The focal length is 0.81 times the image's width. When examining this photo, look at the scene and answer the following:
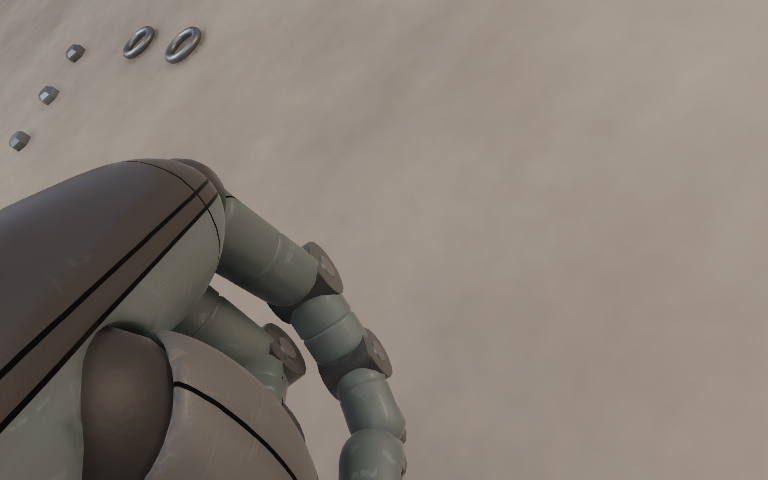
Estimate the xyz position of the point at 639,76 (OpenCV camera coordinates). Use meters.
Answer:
(0.167, -0.107, 0.410)

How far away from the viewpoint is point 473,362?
0.37 m

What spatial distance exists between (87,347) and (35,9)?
1767 mm

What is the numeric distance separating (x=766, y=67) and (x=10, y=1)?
199.1cm

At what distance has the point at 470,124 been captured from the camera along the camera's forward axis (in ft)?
1.55

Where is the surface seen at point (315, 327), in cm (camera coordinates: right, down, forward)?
(-2.0, 2.6, 18.4)

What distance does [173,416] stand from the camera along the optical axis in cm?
8.3

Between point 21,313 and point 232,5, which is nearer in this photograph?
point 21,313

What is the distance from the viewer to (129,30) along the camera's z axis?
3.429ft

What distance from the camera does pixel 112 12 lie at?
3.793 feet

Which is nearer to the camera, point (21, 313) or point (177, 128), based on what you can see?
point (21, 313)

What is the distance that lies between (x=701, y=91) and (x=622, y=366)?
180mm

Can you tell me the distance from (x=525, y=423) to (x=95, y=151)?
0.73 m

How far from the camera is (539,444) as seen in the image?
0.32 meters

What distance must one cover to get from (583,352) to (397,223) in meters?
0.17

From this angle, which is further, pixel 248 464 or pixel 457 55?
pixel 457 55

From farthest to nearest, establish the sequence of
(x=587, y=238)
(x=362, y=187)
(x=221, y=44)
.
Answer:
(x=221, y=44) > (x=362, y=187) > (x=587, y=238)

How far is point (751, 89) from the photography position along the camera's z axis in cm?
36.0

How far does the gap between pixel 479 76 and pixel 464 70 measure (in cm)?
1.9

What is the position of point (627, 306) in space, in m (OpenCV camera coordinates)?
(0.130, 0.035, 0.333)

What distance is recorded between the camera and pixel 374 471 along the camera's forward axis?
6.33 inches

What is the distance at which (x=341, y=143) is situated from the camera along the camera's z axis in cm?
55.1

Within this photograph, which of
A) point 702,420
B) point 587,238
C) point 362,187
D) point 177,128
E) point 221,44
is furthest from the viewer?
point 221,44
